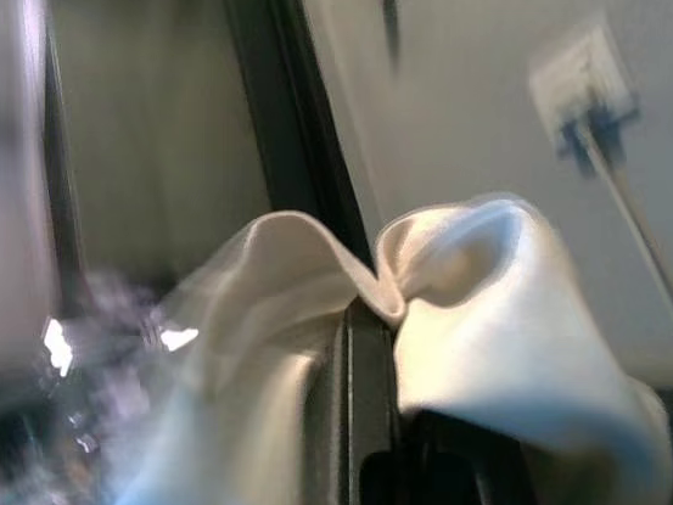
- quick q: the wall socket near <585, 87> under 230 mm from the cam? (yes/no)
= no
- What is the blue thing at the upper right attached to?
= a white plate on the wall
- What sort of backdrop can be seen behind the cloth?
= There is a plain greyish wall beside a dark-framed panel.
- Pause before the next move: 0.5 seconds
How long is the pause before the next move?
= The pause lasts 0.5 seconds.
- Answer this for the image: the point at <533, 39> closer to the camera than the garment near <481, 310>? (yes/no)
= no
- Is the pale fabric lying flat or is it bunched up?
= bunched up in folds
